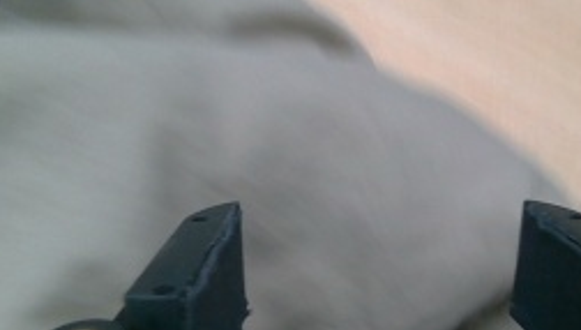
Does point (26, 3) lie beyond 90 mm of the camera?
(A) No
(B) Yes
(B) Yes

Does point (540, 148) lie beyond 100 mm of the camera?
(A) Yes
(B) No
(A) Yes

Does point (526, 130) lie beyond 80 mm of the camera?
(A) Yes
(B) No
(A) Yes

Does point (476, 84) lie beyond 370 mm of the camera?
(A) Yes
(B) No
(B) No

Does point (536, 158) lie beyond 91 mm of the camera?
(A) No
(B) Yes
(B) Yes

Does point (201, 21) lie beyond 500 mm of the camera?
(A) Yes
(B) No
(B) No

